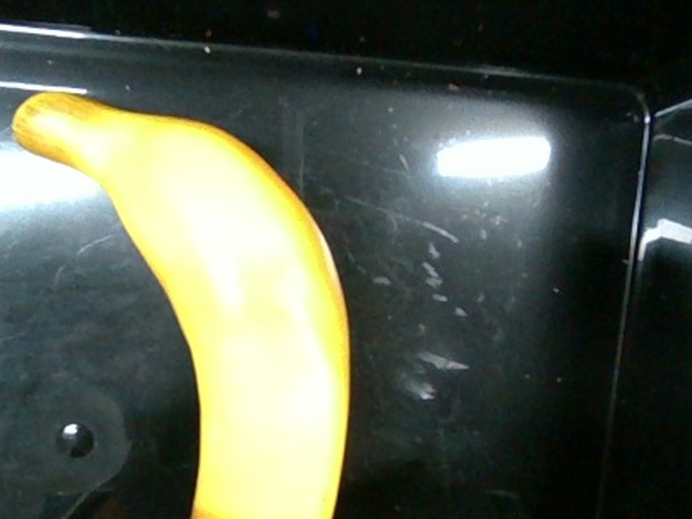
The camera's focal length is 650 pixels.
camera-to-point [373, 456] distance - 176 mm
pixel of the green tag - No green tag in this image
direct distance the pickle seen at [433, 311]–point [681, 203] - Can't see any pickle
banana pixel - [255, 373]
